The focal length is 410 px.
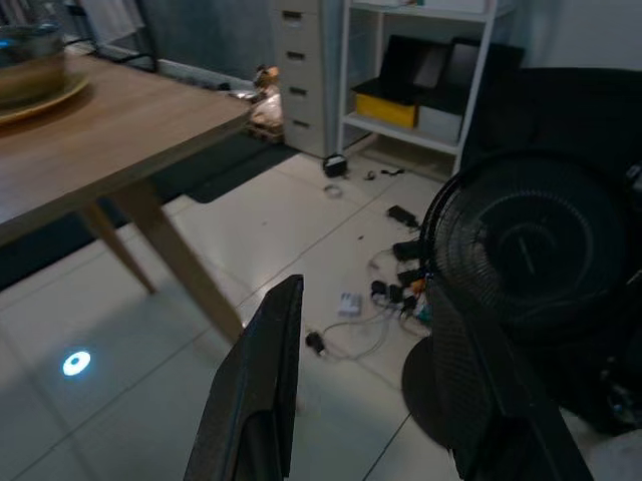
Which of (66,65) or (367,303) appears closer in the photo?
(66,65)

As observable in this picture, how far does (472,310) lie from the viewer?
0.09 m

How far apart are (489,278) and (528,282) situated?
0.05 m

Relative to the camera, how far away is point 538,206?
57.4 centimetres

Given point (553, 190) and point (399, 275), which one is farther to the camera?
point (399, 275)

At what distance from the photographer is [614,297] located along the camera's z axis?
1.813 feet

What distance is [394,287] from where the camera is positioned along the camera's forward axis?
1130mm

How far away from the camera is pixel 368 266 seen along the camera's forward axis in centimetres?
123.1

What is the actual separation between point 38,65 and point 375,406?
830 mm

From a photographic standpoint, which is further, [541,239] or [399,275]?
[399,275]

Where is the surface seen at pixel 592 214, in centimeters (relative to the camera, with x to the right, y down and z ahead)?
(36.5, -2.8, 55.1)

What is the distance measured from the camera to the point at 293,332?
0.286 ft

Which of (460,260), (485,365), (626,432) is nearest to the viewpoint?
(485,365)

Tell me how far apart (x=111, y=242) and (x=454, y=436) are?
3.398ft

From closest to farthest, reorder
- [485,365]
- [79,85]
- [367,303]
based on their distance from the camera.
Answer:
[485,365] → [79,85] → [367,303]

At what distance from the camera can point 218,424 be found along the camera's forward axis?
0.216 feet

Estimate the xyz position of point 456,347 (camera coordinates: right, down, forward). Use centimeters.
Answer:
(2.8, 2.3, 8.5)

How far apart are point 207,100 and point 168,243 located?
0.18 m

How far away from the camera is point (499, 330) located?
82 millimetres

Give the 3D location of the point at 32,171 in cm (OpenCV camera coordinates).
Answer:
(-26.9, -5.9, 37.8)

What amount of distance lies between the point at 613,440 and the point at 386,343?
1.562 feet

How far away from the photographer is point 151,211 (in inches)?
19.65

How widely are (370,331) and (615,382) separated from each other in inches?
20.59
